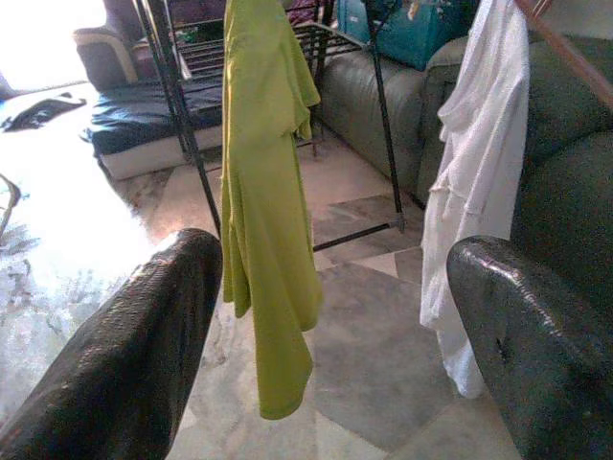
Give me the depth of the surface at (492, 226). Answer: 0.597 m
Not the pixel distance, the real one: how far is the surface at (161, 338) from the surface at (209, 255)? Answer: 0.029 m
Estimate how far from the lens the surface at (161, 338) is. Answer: 0.064 m
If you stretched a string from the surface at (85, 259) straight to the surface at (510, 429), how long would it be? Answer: 1.391 m
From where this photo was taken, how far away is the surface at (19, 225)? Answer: 1.416 m
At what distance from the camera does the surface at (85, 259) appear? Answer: 1.244 m
